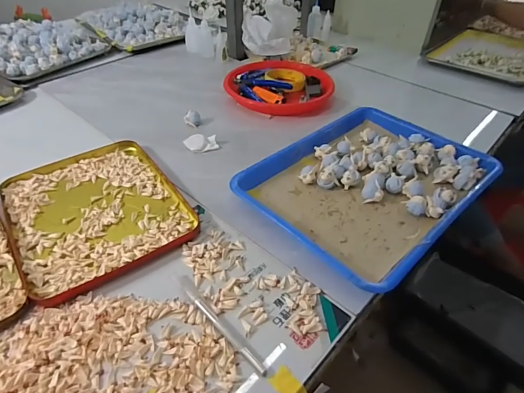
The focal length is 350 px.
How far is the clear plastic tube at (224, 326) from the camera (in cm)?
35.7
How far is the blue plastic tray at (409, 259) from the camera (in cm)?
50.5
